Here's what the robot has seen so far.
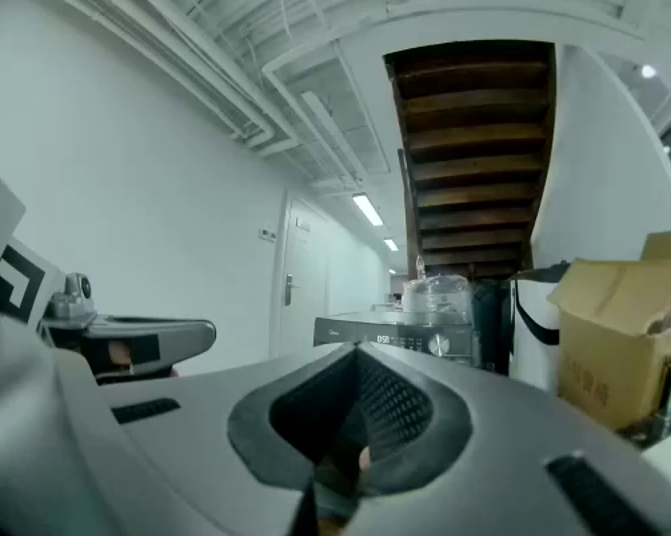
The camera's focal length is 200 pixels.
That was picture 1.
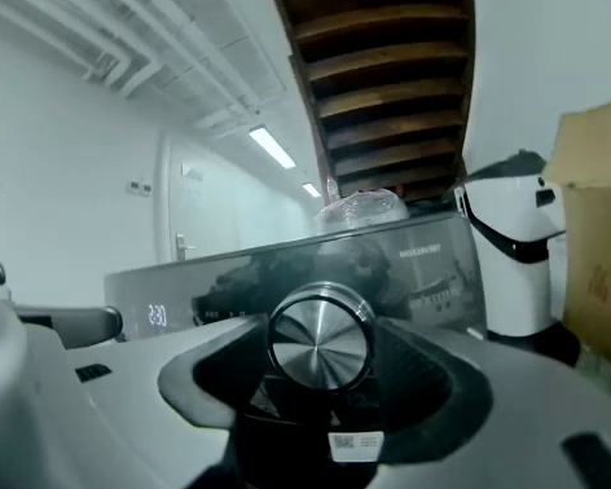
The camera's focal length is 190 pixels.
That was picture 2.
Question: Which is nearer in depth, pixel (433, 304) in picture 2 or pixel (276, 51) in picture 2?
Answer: Pixel (433, 304) in picture 2

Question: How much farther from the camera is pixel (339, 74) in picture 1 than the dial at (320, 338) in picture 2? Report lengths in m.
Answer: 1.07 m

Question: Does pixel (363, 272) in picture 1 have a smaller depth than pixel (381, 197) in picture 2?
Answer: No

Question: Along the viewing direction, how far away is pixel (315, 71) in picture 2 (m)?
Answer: 0.99 m

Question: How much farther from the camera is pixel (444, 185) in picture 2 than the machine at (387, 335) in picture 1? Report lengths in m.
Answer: 1.06 m

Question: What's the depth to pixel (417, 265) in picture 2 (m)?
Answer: 0.10 m

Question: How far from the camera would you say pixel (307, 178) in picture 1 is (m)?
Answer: 2.47 m

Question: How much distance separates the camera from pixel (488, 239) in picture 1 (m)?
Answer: 1.77 m

